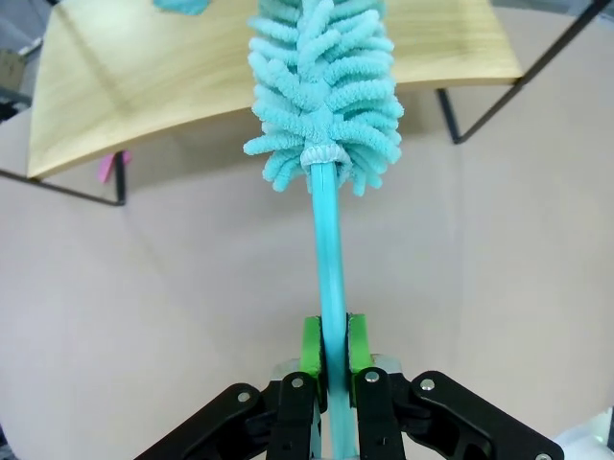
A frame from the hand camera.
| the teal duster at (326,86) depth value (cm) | 12.8 |
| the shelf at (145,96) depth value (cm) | 21.4 |
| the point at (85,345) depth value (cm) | 36.8 |
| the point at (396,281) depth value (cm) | 35.4 |
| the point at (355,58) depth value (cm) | 12.5 |
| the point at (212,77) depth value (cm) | 21.1 |
